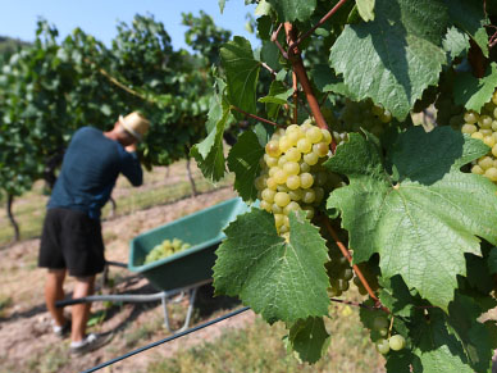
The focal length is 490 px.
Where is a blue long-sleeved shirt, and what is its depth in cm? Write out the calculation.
Position in the image: (92, 172)
Edge pixels: (59, 207), (119, 144)
Apparent size = sqrt((119 - 59)**2 + (207 - 144)**2) = 87 px
Actual size ~ 56.9 cm
Distance = focal length * actual size / apparent size = 490 * 56.9 / 87 = 320.5 cm
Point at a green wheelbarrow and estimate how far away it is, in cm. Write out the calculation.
Position in the image: (177, 264)
Edge pixels: (57, 305), (246, 205)
Apparent size = sqrt((246 - 57)**2 + (305 - 205)**2) = 214 px
Actual size ~ 138.1 cm
Distance = focal length * actual size / apparent size = 490 * 138.1 / 214 = 316.2 cm
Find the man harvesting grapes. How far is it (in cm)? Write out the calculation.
Position in the image: (85, 219)
Edge pixels: (59, 335), (121, 117)
Apparent size = sqrt((121 - 59)**2 + (335 - 117)**2) = 227 px
Actual size ~ 148.7 cm
Distance = focal length * actual size / apparent size = 490 * 148.7 / 227 = 321.0 cm
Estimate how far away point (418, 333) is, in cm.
106.7
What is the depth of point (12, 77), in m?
4.49
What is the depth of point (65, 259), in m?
3.21
